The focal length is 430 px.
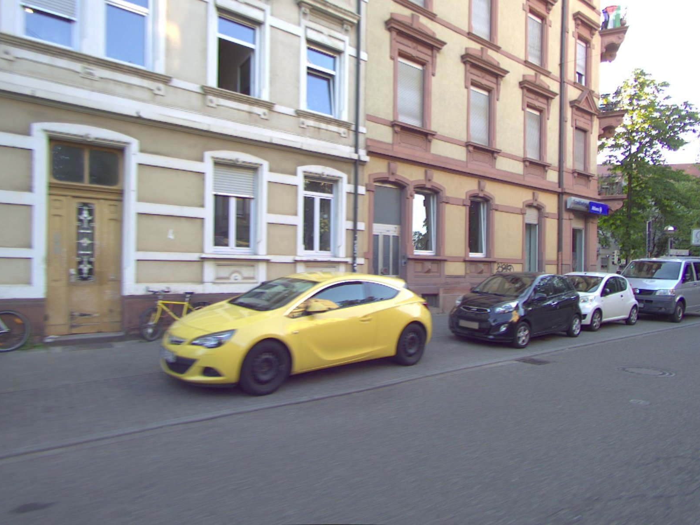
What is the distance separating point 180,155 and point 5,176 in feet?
10.1

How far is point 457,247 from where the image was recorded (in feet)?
47.9

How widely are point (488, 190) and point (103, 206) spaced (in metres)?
12.2

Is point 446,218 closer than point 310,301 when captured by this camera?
No

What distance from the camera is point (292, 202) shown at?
1079 cm

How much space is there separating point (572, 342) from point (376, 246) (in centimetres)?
574

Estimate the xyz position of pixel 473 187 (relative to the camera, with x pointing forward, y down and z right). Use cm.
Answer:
(1506, -251, 427)

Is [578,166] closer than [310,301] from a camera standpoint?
No

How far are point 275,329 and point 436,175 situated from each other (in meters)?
9.97

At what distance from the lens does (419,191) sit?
15.7 metres

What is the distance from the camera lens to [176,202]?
9.05 meters

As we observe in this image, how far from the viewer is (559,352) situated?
7.97 metres

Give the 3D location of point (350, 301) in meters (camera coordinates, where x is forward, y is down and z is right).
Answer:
(6.41, 0.56, 0.00)

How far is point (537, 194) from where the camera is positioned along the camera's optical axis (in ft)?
57.6

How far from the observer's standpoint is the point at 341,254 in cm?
1158

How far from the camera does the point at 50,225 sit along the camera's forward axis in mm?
7975

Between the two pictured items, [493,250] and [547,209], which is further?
[547,209]

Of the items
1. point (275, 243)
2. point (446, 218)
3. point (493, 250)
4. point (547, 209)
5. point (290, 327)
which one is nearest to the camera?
point (290, 327)

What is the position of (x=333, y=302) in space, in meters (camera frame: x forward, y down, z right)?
(6.12, 0.55, -0.24)

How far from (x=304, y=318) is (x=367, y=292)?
1258 millimetres

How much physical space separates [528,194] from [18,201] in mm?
16158

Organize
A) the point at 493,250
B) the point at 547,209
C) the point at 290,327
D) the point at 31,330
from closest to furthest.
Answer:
the point at 290,327 → the point at 31,330 → the point at 493,250 → the point at 547,209

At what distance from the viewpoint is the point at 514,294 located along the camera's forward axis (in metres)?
8.85
